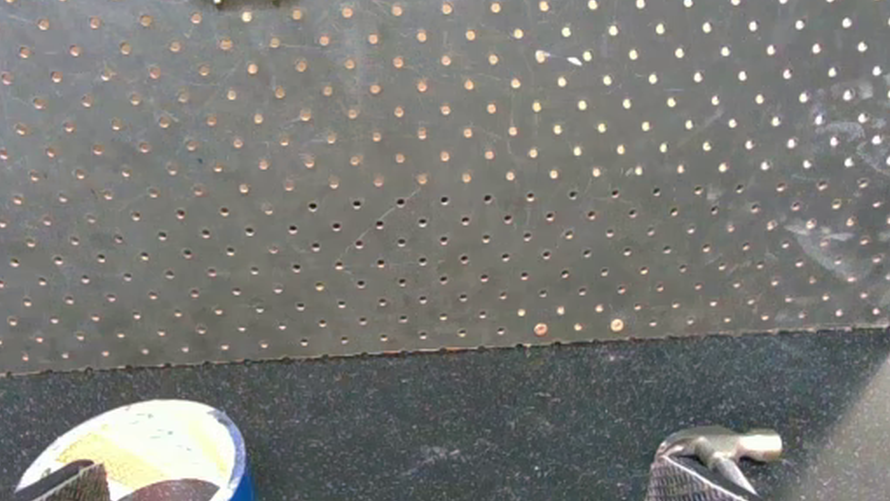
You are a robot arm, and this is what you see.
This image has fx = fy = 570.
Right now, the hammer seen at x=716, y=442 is 25.2 cm from the gripper tips.
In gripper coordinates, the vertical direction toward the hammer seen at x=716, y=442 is down.
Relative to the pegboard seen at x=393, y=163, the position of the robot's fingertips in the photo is lower.
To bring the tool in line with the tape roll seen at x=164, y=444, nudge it left.
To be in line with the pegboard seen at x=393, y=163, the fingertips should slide 0.2 cm to the right.
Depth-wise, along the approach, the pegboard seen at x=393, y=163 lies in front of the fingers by 24.1 cm.
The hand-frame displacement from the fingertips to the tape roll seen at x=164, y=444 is 11.1 cm to the left, 12.7 cm down and 13.9 cm forward.
